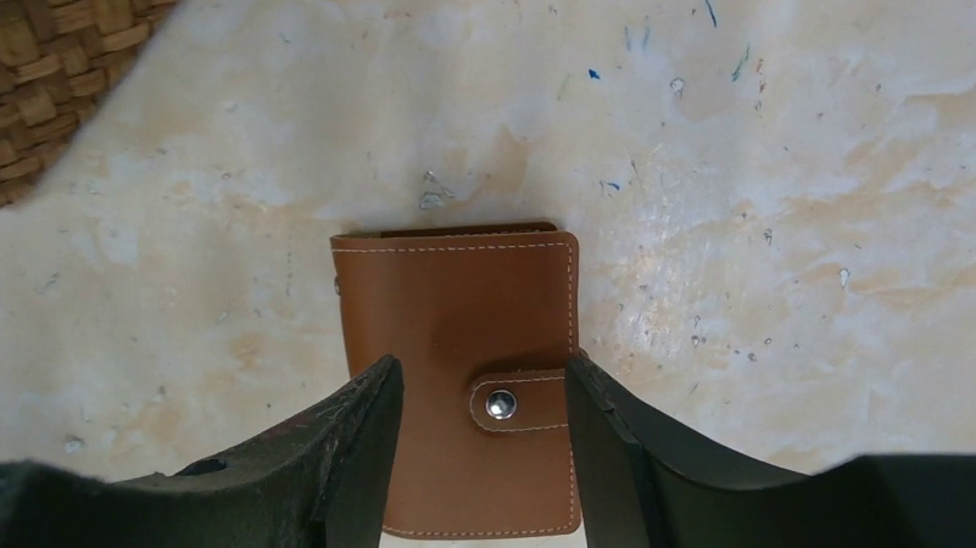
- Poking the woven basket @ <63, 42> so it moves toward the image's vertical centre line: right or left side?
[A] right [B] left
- B
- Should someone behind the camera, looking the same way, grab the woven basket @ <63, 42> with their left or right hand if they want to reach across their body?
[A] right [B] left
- A
